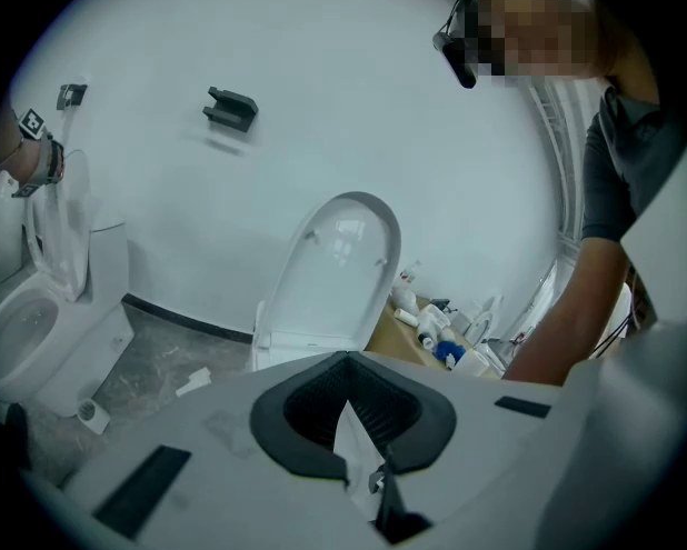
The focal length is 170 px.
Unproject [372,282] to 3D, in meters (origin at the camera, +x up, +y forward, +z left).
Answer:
(-0.027, 0.567, -0.100)

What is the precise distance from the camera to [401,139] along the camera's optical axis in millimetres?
552

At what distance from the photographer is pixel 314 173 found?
55.5 centimetres

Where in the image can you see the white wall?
(317, 99)

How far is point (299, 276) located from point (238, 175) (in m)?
0.446

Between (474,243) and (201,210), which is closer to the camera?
(201,210)

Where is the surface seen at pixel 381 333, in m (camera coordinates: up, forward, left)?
(-0.223, 0.611, -0.145)

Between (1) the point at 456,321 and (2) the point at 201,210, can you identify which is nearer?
(2) the point at 201,210

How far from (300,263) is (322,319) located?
205 millimetres

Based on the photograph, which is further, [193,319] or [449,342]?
[193,319]

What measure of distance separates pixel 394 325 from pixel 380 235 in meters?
0.320

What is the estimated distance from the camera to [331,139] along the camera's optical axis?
19.95 inches

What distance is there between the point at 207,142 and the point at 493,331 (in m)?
3.119

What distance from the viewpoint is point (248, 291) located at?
2.347 feet

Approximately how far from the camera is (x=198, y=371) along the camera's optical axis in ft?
1.914

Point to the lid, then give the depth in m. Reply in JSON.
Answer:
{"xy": [338, 265], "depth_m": 0.494}

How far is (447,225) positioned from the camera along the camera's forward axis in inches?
31.68

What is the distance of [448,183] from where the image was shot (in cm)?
69.0

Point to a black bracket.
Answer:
(231, 106)

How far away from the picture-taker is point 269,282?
2.367 feet
